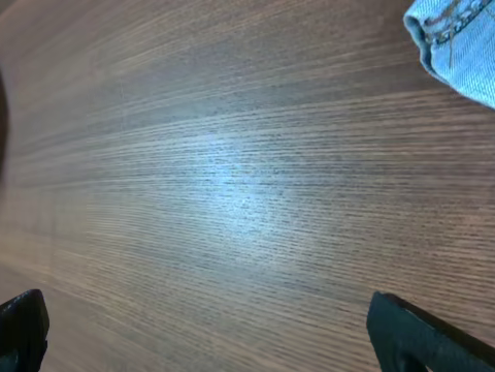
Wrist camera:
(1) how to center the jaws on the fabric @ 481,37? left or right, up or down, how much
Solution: right by 9.8 cm, up by 7.0 cm
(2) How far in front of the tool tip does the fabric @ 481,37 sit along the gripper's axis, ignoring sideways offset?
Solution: 6.3 cm
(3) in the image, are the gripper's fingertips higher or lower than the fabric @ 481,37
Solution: lower
